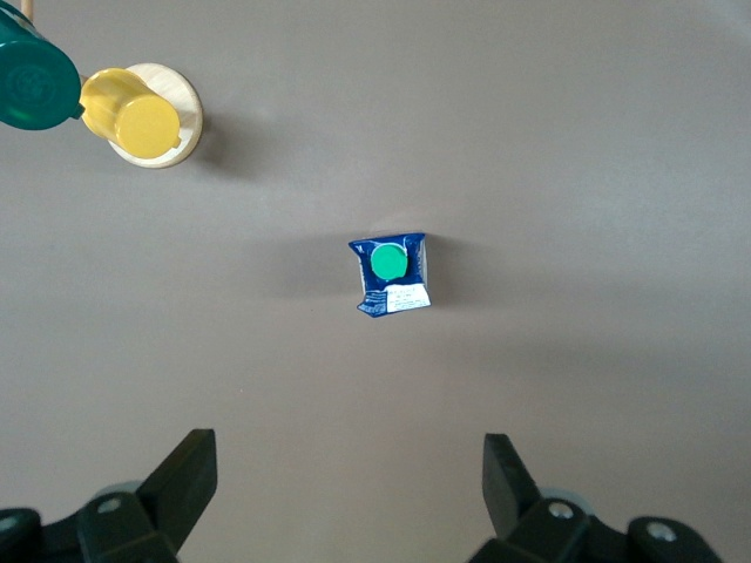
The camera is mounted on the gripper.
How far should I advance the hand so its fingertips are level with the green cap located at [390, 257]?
About 25 cm

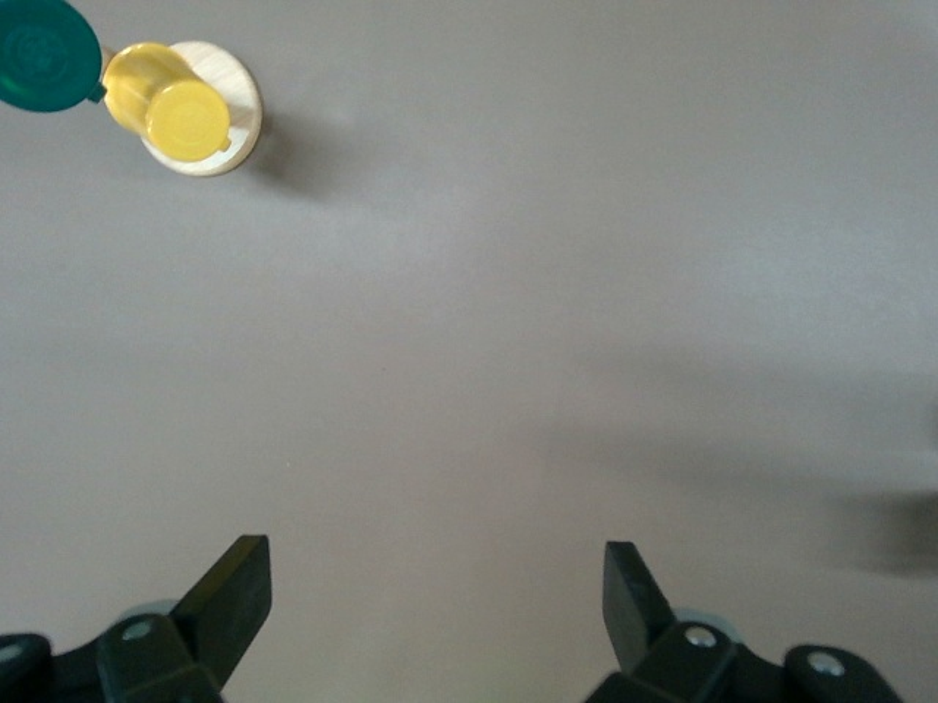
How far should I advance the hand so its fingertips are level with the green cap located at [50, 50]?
About 19 cm

